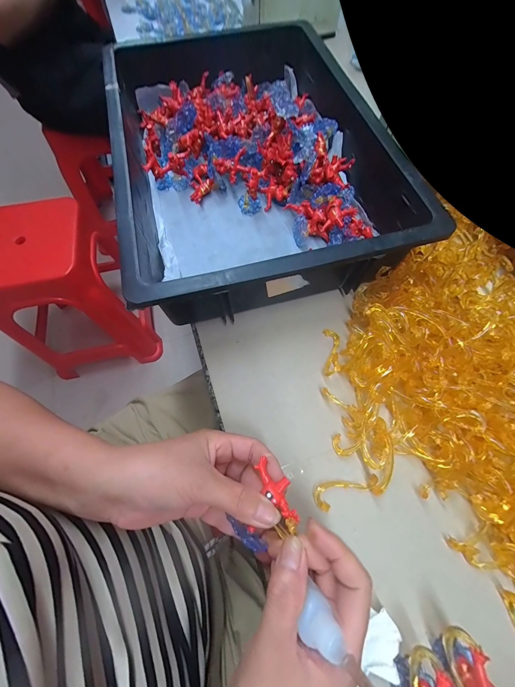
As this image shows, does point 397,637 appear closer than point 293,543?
No

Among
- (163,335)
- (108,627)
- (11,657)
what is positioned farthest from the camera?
(163,335)

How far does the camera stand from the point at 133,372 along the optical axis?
3.590 feet

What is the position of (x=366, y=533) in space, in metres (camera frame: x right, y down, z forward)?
(0.097, 0.169, 0.242)

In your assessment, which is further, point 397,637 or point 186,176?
point 186,176

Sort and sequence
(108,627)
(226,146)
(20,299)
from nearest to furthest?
(108,627) → (226,146) → (20,299)

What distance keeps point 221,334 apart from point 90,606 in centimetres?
23.8

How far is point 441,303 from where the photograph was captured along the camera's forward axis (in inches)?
10.96

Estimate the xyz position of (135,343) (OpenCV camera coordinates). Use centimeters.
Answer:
(-46.4, 0.1, 103.0)

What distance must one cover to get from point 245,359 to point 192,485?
0.150 metres

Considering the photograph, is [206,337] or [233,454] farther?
[206,337]

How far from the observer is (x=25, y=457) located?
0.658ft

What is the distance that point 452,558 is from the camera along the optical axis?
234 millimetres

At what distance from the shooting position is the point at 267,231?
0.360 m

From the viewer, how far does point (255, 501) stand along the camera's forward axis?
189mm

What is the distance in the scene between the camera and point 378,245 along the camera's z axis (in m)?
0.249

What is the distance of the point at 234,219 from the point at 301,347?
20.3 cm

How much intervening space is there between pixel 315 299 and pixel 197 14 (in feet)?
2.530

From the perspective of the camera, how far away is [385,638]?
20.6cm

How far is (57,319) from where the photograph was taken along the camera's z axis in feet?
3.878

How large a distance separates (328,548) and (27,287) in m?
0.856

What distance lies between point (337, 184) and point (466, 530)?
1.251ft

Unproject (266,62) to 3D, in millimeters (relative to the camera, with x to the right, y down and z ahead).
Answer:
(15, -471, 455)
